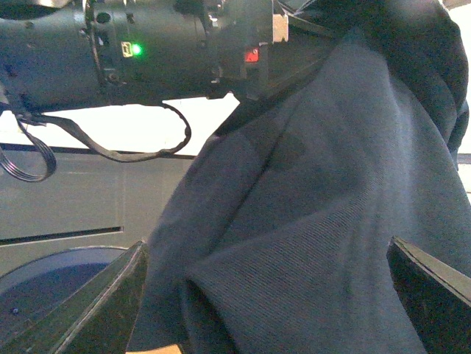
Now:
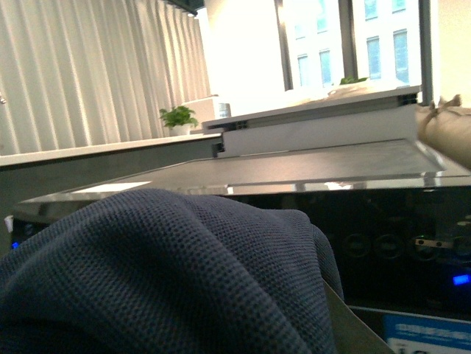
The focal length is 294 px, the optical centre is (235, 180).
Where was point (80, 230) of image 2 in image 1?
on the gripper
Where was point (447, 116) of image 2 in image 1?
out of view
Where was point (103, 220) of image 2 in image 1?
on the gripper
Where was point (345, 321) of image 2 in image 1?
on the gripper
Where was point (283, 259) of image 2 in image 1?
on the gripper
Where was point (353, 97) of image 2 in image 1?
out of view
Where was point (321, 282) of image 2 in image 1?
on the gripper
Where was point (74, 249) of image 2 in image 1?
on the gripper
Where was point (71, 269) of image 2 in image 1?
on the gripper
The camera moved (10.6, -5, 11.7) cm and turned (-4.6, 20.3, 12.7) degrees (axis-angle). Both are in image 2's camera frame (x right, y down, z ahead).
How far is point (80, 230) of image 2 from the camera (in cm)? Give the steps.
In image 1: it moves with the camera, so can't triangulate
Estimated depth: about 6.3 cm
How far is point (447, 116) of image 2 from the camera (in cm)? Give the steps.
In image 1: out of view, so can't triangulate
Estimated depth: about 106.4 cm
